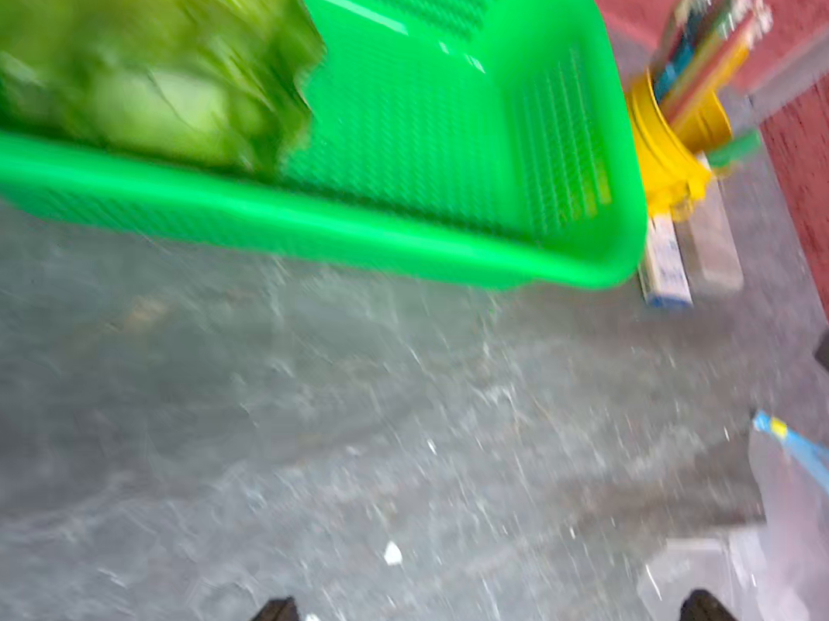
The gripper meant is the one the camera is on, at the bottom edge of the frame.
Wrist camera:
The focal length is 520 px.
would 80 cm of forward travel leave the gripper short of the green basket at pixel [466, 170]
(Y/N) N.
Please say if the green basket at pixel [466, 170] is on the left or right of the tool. Left.
